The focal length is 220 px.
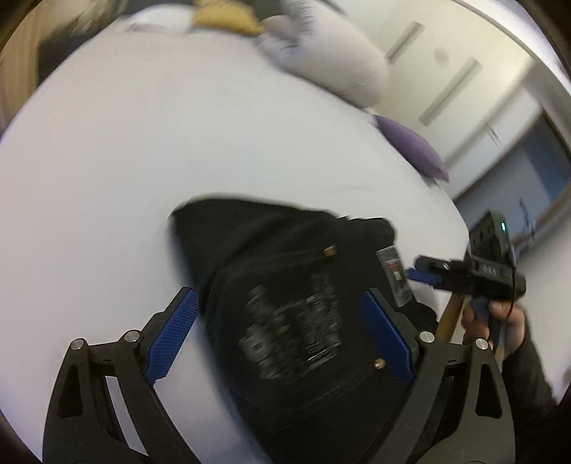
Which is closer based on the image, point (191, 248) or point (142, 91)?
point (191, 248)

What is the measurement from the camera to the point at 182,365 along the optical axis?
0.438ft

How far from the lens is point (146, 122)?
0.250m

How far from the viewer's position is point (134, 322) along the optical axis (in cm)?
13.2

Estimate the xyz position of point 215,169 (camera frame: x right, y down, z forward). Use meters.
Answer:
(-0.086, -0.084, 0.266)

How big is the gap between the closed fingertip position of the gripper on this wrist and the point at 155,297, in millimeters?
106

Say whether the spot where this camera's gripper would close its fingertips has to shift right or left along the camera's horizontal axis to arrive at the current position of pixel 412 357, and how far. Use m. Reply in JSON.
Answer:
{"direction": "right", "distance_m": 0.046}

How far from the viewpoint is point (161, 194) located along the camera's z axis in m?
0.206

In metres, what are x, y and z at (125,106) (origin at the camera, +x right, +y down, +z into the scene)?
(-0.256, -0.208, 0.246)

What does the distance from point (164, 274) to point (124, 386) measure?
0.447 feet

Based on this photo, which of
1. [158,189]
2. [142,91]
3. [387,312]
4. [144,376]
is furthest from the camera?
[142,91]

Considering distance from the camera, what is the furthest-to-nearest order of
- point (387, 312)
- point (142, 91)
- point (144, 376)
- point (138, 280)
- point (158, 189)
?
point (142, 91), point (158, 189), point (138, 280), point (387, 312), point (144, 376)

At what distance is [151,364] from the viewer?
57 mm

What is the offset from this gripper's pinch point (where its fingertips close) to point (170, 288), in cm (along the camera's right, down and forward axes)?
(-9.3, 1.0, 3.3)

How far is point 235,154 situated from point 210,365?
0.271 meters

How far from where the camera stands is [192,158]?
25.6 centimetres

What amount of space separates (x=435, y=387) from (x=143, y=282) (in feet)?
0.641

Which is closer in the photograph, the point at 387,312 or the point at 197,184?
the point at 387,312

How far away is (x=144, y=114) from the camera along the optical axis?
257mm

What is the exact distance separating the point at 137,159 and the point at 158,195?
0.064m

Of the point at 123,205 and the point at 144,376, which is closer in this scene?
the point at 144,376

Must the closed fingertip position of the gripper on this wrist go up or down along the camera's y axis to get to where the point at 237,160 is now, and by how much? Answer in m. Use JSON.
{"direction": "up", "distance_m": 0.139}

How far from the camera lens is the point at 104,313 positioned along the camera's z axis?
12.1 cm

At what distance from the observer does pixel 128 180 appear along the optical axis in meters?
0.192

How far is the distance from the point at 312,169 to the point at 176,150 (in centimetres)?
23.1

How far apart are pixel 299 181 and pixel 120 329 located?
0.304 meters

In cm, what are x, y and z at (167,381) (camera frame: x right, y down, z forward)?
(-8.5, 10.8, 12.0)
